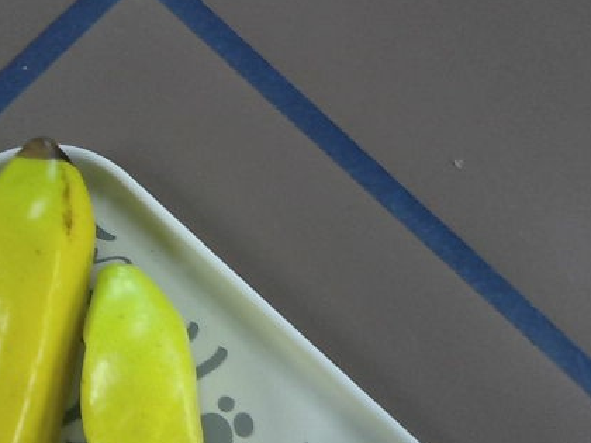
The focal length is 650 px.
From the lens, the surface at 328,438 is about 8.3 in away.
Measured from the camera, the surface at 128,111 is 8.3 in away.
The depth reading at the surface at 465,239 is 8.8 in.
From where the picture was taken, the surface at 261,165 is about 8.5 in away.
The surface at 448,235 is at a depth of 8.8 in.
